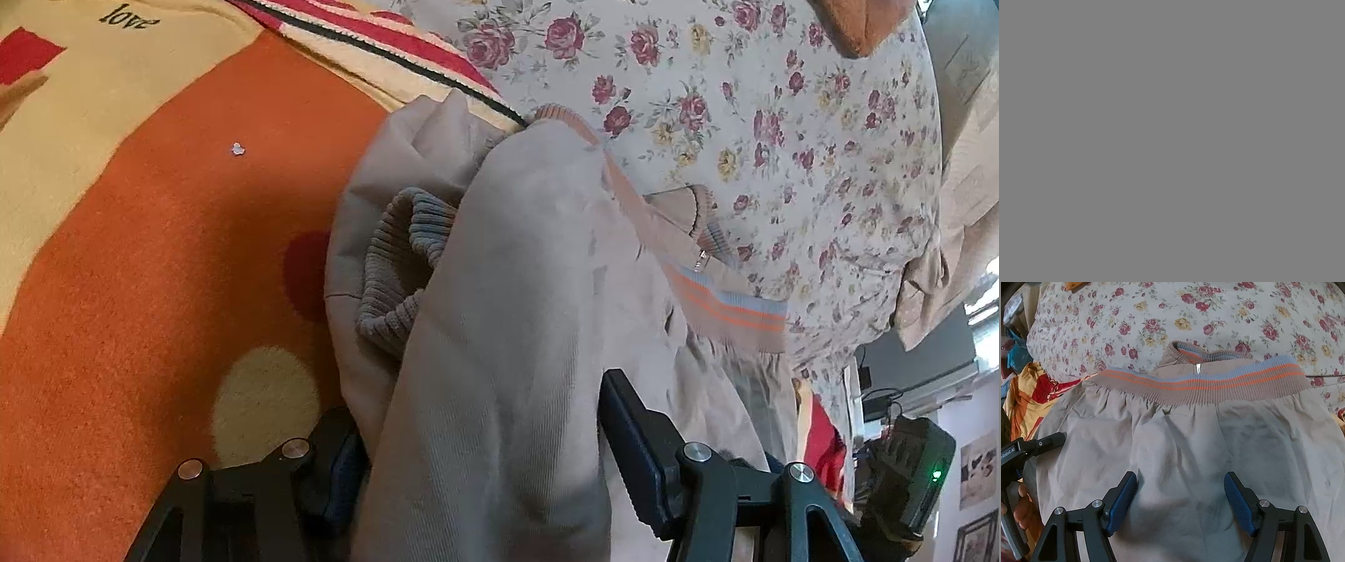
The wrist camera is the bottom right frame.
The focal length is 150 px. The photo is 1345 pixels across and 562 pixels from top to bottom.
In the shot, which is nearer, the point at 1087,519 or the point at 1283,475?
the point at 1087,519

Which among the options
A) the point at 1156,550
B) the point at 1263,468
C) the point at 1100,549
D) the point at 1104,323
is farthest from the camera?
the point at 1104,323

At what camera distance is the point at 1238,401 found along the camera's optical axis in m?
0.15

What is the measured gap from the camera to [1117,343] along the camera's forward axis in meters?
0.25

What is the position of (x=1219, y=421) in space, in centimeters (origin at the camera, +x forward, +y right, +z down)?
(14.4, 4.8, -0.1)

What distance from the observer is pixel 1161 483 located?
0.331ft

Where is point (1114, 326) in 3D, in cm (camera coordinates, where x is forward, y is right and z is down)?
(24.0, -12.3, -20.5)

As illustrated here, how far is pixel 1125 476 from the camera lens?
102 millimetres

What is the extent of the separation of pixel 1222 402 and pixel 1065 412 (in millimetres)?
229

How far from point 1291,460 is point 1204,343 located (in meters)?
0.20

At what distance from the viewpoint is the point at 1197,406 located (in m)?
0.17

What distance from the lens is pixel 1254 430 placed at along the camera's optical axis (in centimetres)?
12.5

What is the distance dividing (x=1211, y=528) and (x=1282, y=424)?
11.7 cm

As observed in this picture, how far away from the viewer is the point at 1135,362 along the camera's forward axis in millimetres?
260

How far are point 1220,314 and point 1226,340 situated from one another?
4.8 centimetres

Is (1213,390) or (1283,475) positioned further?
(1213,390)

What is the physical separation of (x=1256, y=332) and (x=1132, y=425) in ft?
0.73

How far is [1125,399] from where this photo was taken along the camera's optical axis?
0.19 m

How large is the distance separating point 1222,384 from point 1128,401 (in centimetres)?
12.2

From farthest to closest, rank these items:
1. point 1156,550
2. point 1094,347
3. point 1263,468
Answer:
point 1094,347 → point 1263,468 → point 1156,550

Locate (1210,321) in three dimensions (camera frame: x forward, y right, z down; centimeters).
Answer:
(18.3, 5.6, -15.8)

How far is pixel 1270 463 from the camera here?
0.10m

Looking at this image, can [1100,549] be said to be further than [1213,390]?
No
